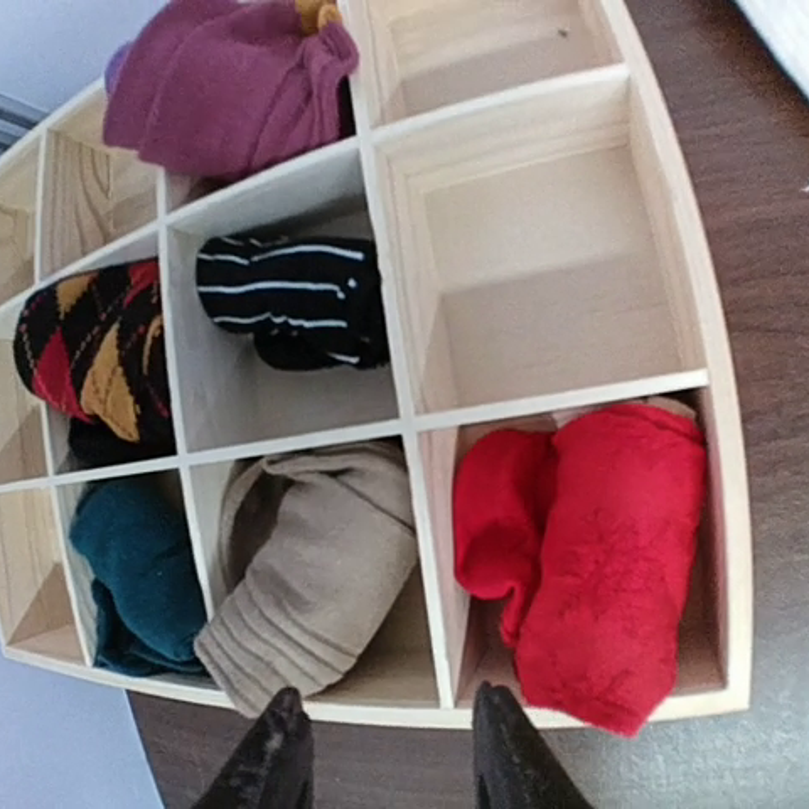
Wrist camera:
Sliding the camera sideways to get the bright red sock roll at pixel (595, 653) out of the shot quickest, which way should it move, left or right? left
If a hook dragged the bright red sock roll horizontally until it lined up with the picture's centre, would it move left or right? left
